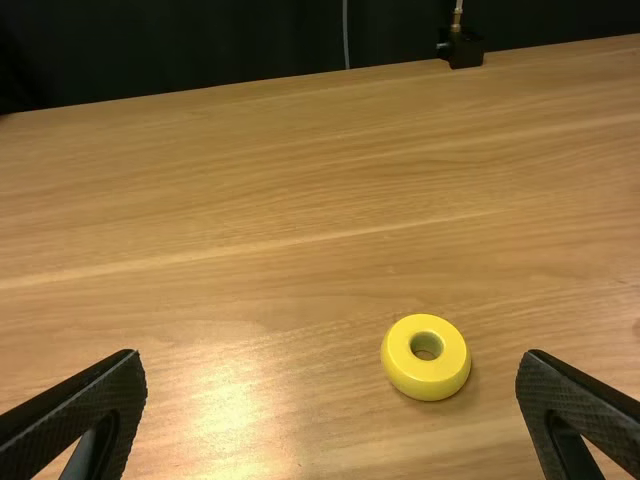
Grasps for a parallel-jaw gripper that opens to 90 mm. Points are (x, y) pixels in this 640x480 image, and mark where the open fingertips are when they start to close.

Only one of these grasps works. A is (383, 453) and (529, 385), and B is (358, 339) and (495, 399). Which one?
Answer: B

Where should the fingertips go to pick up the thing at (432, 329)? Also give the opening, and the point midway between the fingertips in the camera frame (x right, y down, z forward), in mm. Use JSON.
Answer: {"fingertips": [[364, 349], [487, 381]], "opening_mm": 69, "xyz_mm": [56, 72, 220]}

